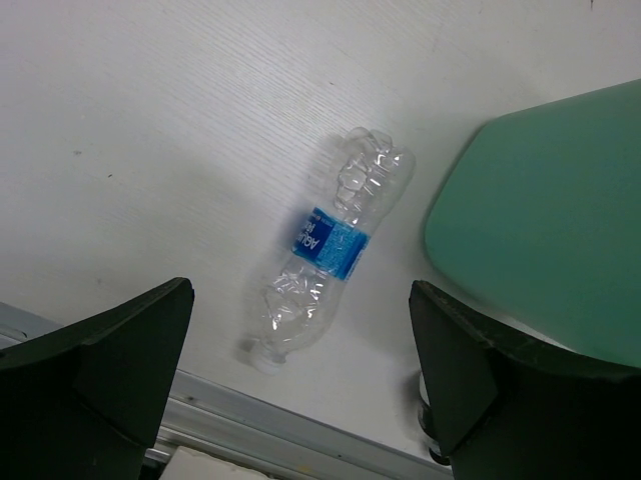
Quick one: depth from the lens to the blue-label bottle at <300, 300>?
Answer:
37.5 cm
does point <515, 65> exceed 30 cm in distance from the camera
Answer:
yes
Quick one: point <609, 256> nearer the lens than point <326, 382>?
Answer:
yes
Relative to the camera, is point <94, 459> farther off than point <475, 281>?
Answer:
no
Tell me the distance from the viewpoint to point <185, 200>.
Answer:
33.1 cm
